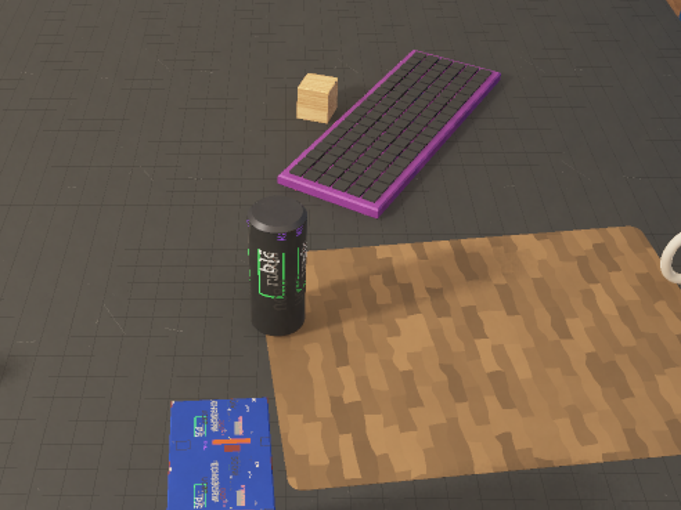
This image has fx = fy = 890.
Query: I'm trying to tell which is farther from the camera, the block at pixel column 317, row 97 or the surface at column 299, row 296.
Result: block at pixel column 317, row 97
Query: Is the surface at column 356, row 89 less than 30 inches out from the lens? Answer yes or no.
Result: no
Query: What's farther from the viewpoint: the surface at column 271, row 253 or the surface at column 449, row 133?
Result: surface at column 449, row 133
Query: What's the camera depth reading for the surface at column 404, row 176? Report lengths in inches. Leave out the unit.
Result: 41.1
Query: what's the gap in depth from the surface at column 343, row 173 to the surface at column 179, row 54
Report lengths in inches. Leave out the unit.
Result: 9.4
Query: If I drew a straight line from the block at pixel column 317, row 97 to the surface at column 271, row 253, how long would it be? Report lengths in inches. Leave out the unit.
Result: 15.8
